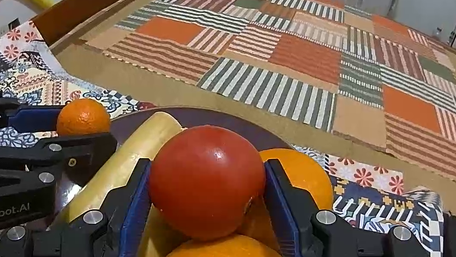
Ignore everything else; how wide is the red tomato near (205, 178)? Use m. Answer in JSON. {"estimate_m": 0.041}
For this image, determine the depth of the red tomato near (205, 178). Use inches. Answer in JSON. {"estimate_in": 3.6}
